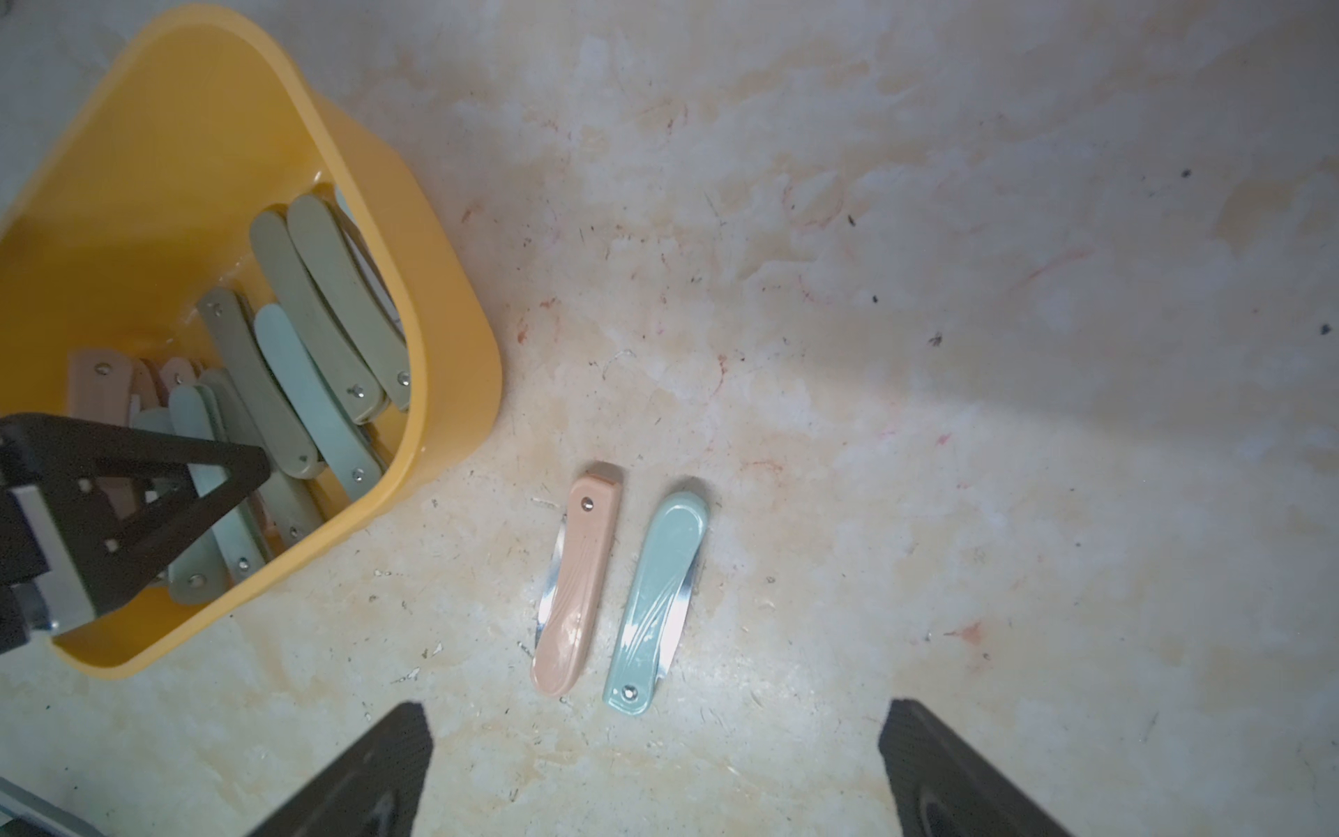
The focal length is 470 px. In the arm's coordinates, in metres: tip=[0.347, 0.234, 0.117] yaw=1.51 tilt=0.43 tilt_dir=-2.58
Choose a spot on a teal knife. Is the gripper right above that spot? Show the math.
Teal knife: pixel (667, 568)
Going straight down, the gripper lands at: (728, 543)
Error right in the picture: about -0.024 m
Error up in the picture: about -0.010 m
Picture right, in the arm's axes = (cos(yaw), sin(yaw)) = (cos(1.51), sin(1.51)) = (0.061, 0.998)
Picture up, in the arm's axes = (-sin(yaw), cos(yaw)) = (-0.998, 0.061)
Move = error right * picture right + error up * picture up = -0.024 * (0.061, 0.998) + (-0.010) * (-0.998, 0.061) = (0.009, -0.025) m
Goal = tip + move = (0.347, 0.234) + (0.009, -0.025) = (0.356, 0.209) m
Length of the move = sqrt(0.009^2 + (-0.025)^2) = 0.027 m
Lined up (within 0.02 m)? 0.027 >= 0.02, so no
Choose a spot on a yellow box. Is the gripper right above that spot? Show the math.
Yellow box: pixel (202, 134)
Going straight down, the gripper lands at: (728, 543)
Error right in the picture: about -0.193 m
Error up in the picture: about 0.148 m
Picture right, in the arm's axes = (cos(yaw), sin(yaw)) = (cos(1.51), sin(1.51)) = (0.061, 0.998)
Picture up, in the arm's axes = (-sin(yaw), cos(yaw)) = (-0.998, 0.061)
Move = error right * picture right + error up * picture up = -0.193 * (0.061, 0.998) + 0.148 * (-0.998, 0.061) = (-0.159, -0.184) m
Goal = tip + move = (0.347, 0.234) + (-0.159, -0.184) = (0.188, 0.050) m
Length of the move = sqrt((-0.159)^2 + (-0.184)^2) = 0.243 m
Lined up (within 0.02 m)? 0.243 >= 0.02, so no
